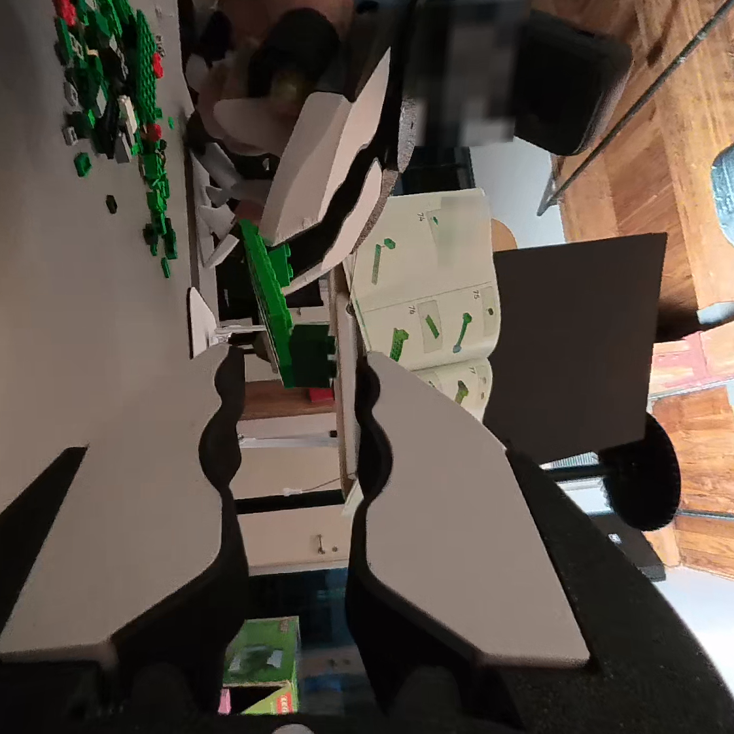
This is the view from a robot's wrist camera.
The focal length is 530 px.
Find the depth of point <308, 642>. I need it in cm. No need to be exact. Roughly 375 cm
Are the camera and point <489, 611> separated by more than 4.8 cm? Yes
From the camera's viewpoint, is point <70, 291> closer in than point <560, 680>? No
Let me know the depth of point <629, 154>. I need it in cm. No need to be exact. Roughly 429 cm
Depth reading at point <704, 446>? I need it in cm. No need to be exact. Roughly 377 cm
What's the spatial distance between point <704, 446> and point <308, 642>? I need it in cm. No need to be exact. Roughly 302 cm
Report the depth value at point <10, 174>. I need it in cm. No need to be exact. Roughly 19 cm
